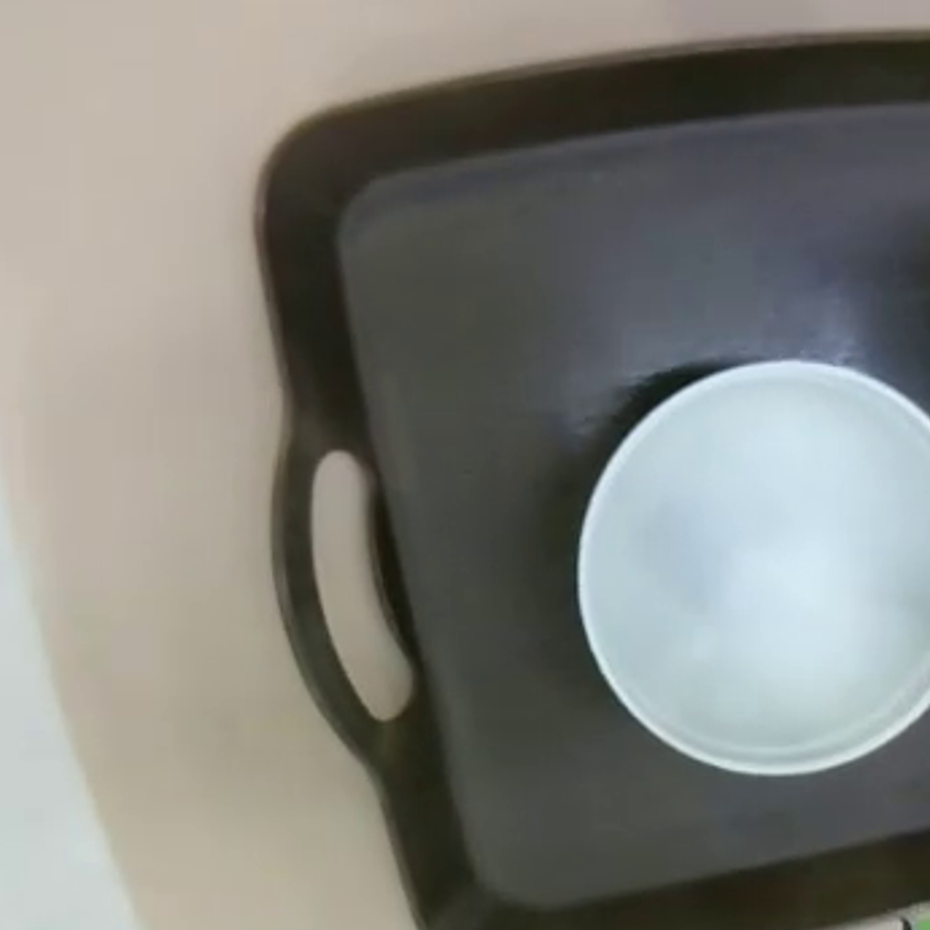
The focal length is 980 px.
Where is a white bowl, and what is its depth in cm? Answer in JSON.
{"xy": [780, 567], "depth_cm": 30.2}
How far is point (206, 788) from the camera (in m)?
0.307
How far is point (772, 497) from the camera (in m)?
0.296
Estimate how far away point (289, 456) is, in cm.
28.8
